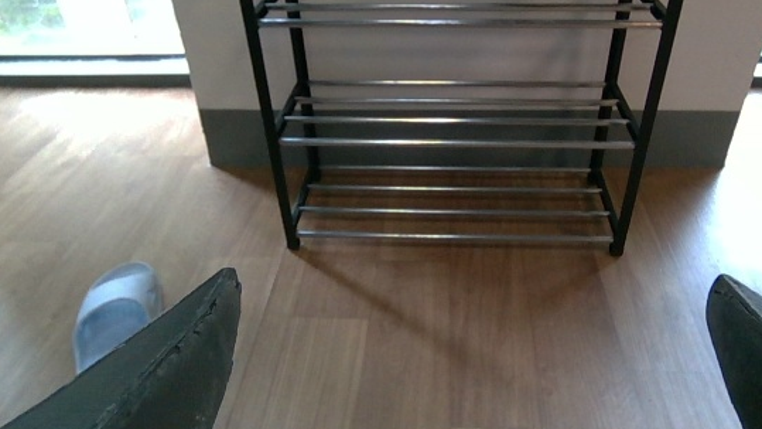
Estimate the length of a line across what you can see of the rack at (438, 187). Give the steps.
Real size ≈ 49.5 cm
Edges: (246, 35), (675, 35)
Apparent size = 675 - 246 = 429 px
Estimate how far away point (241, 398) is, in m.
0.653
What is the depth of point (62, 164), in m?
1.069
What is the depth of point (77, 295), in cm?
78.7
